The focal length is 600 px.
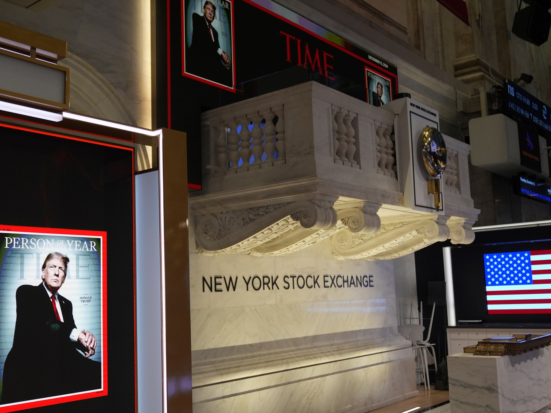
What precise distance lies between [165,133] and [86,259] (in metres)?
0.78

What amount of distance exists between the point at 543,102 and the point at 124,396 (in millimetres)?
14436

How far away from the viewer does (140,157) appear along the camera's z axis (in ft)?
18.2

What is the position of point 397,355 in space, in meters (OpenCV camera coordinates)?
(1.74, 2.13, 8.63)

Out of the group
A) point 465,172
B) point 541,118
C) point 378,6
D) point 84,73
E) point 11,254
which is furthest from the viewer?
point 541,118

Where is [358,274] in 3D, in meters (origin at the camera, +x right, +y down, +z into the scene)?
(1.15, 0.94, 8.42)

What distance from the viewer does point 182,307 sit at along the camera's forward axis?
299 cm

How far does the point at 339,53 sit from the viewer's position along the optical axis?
8.29 m

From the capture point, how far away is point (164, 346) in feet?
9.53

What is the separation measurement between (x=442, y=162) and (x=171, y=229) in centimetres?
432

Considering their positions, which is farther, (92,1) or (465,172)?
(465,172)

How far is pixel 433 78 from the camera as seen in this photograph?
1096 cm

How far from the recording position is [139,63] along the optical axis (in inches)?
226

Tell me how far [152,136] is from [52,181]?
0.54 m

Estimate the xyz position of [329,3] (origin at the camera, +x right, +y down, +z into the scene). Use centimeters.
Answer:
(76, -285, 843)

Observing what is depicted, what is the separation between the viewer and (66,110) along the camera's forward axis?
2488 millimetres

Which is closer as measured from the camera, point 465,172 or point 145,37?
point 145,37

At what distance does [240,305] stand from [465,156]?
3.51 m

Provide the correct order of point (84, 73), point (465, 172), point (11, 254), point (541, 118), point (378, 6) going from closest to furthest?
point (11, 254)
point (84, 73)
point (465, 172)
point (378, 6)
point (541, 118)

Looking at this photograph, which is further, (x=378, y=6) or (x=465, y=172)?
(x=378, y=6)

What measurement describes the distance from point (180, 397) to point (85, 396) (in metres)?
0.50

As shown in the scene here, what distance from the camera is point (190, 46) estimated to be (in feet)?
19.7

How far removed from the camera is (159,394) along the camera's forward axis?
9.76ft
